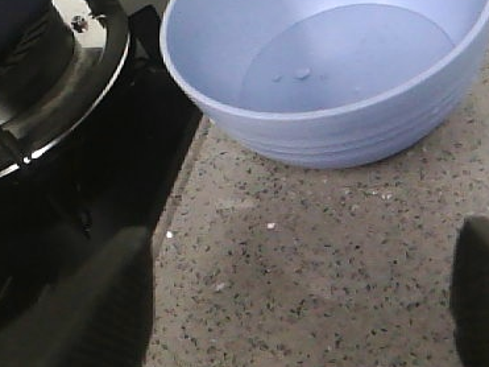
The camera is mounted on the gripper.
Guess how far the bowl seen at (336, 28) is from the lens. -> 35 centimeters
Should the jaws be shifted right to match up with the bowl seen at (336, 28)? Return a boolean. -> True
